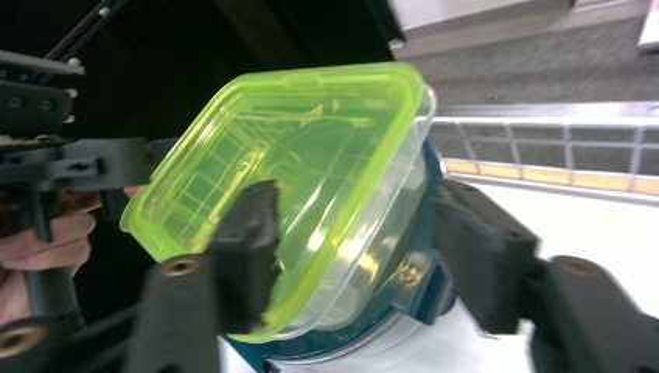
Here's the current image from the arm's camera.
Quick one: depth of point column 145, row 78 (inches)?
Close to 42.1 in.

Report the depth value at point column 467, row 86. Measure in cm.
The camera is 145.5 cm from point column 467, row 86.

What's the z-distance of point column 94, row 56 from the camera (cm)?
Maybe 95.4 cm.

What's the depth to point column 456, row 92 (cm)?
Approximately 147.5 cm.

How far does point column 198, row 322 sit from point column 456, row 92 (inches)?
Roughly 62.7 in in a straight line.

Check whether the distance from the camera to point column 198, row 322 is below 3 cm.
No.

